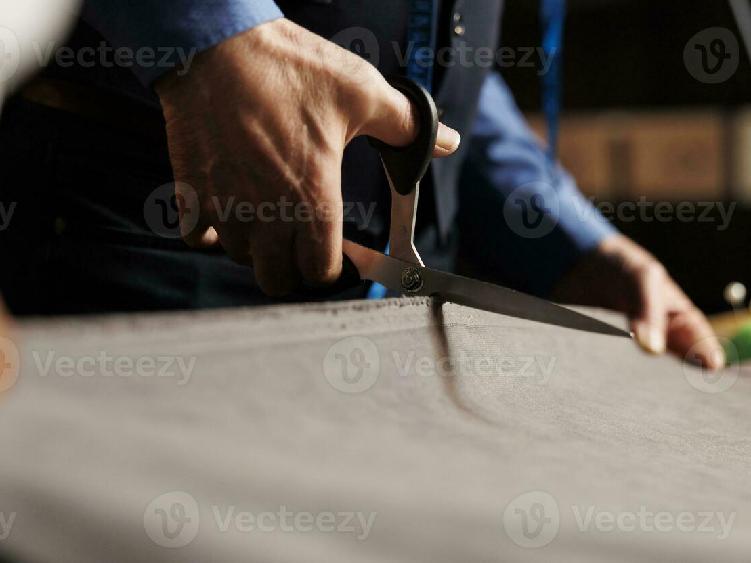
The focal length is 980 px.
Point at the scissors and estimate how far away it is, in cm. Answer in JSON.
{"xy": [403, 243], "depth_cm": 60.1}
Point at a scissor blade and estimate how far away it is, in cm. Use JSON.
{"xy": [473, 293], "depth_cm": 58.3}
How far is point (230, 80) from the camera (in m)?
0.524
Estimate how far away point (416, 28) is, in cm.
67.1
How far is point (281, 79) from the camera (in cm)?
52.7
